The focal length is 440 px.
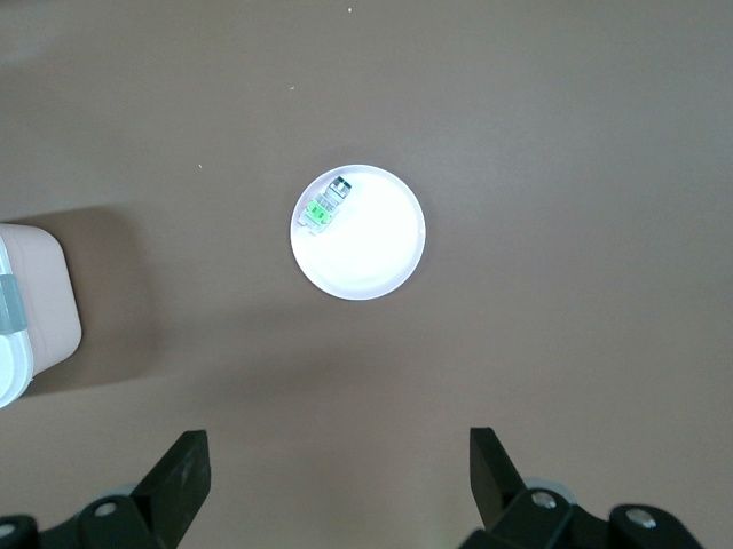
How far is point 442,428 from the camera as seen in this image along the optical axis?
0.651m

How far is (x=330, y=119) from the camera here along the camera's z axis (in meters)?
0.607

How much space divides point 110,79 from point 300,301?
0.403 metres

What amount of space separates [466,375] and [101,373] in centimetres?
53.8

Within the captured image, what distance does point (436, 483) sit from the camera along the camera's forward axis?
2.166 ft

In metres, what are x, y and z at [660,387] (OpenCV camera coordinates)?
(0.423, 0.162, 0.639)

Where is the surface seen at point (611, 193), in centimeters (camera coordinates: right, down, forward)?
(33.5, -11.4, 61.0)

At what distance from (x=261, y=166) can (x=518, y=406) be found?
0.504m

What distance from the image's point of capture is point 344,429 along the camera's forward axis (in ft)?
2.145

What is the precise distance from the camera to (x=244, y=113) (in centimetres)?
60.8

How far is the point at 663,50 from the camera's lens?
589 millimetres

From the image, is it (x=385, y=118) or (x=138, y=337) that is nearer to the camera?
(x=385, y=118)

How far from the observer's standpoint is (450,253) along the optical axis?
2.044ft

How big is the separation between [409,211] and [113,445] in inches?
22.17

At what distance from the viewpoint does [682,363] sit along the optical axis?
2.081ft

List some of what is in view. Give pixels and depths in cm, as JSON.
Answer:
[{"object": "plate", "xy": [379, 252], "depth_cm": 62.1}]
